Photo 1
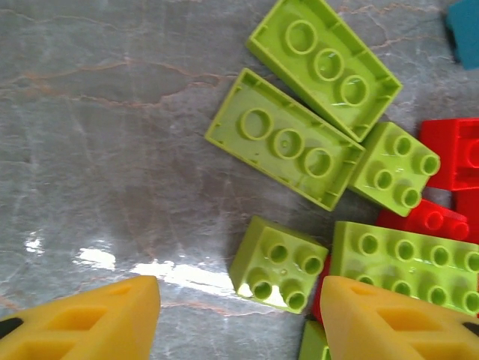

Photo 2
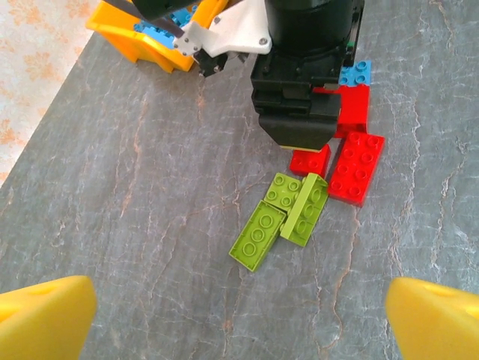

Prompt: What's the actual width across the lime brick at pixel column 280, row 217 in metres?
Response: 0.033

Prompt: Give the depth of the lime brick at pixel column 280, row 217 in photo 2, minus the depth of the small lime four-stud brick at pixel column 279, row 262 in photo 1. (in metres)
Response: 0.169

